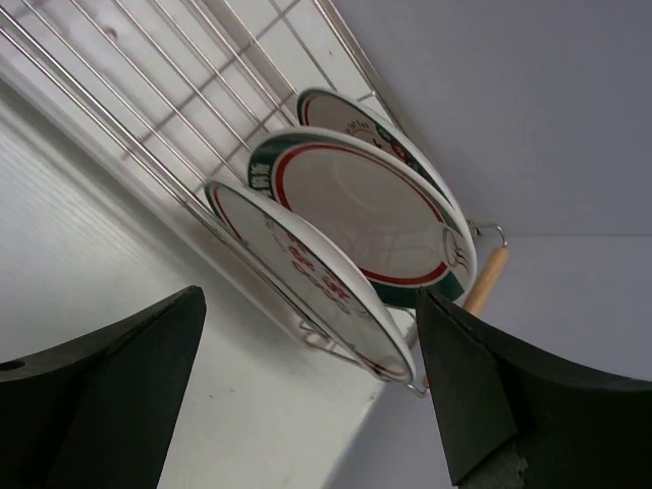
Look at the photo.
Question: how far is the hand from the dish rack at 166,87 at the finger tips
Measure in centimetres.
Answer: about 28.9 cm

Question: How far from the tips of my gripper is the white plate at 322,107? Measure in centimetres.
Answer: about 19.4 cm

